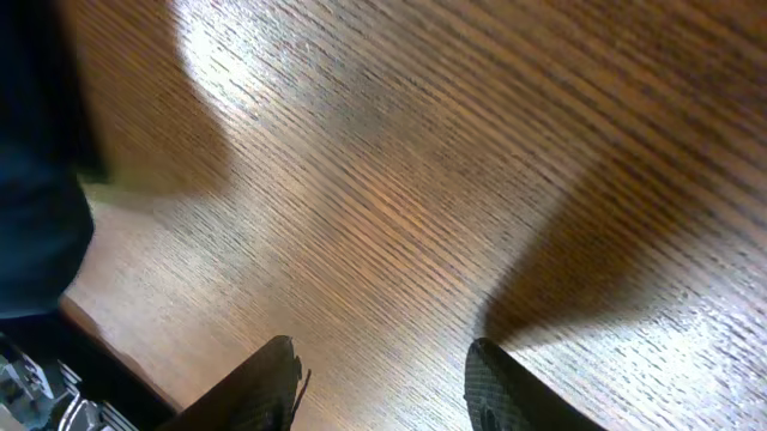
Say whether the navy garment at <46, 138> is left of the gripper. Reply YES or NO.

YES

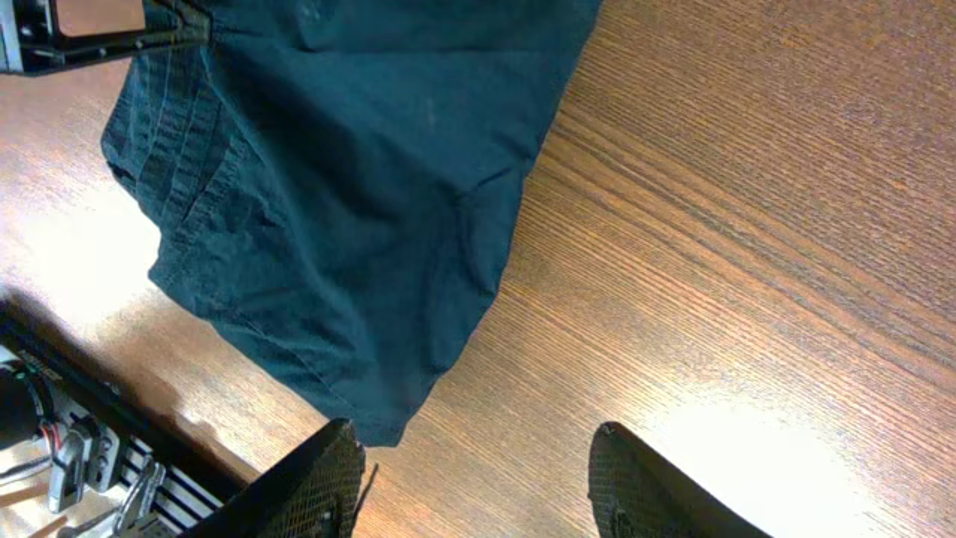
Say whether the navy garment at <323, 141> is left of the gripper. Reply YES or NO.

YES

